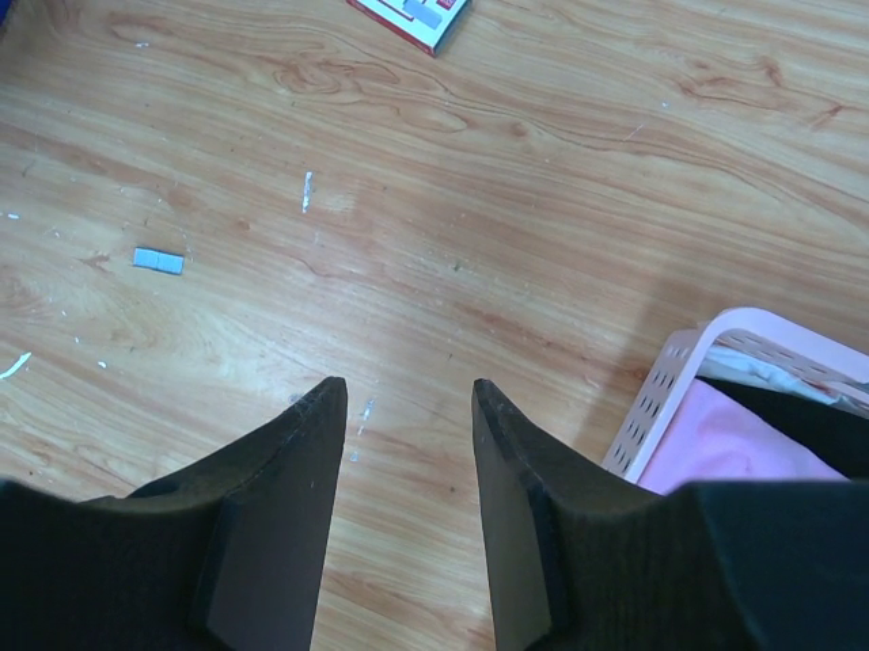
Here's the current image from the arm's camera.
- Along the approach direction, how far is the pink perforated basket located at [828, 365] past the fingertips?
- about 4.4 centimeters
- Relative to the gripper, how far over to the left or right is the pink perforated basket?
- right: 16.9 centimeters
